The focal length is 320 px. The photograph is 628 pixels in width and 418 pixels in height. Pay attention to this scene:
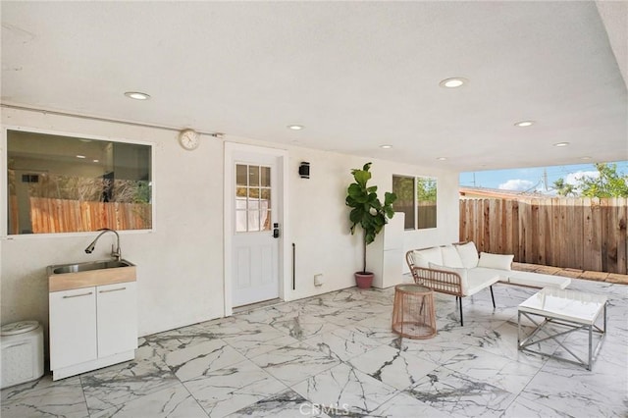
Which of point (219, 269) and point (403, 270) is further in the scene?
point (403, 270)

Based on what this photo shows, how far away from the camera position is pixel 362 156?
5711 millimetres

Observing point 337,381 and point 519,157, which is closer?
point 337,381

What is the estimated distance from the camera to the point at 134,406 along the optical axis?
7.44ft

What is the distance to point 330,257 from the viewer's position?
17.4 ft

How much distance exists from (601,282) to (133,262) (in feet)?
25.1

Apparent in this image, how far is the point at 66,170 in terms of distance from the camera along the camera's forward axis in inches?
120

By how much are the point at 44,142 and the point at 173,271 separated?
1737 millimetres

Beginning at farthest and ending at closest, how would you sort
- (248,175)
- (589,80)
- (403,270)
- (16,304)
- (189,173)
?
(403,270), (248,175), (189,173), (16,304), (589,80)

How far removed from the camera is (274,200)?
474cm

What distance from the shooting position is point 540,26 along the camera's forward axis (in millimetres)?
1585

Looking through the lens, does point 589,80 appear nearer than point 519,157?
Yes

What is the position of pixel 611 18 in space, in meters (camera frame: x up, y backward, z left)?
(0.75, -1.25, -1.16)

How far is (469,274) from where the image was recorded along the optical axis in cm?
454

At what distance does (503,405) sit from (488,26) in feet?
8.01

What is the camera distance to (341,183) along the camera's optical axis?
546 cm

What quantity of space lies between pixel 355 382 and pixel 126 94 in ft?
9.73

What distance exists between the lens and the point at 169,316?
3643mm

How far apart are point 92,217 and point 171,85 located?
172 cm

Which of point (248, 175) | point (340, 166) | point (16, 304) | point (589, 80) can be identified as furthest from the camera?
point (340, 166)

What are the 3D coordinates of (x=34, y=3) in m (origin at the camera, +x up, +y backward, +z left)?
(0.91, -1.41, 1.23)

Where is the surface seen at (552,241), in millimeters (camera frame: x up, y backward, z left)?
(-755, -7355, -5488)

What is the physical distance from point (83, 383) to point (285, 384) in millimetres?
1626
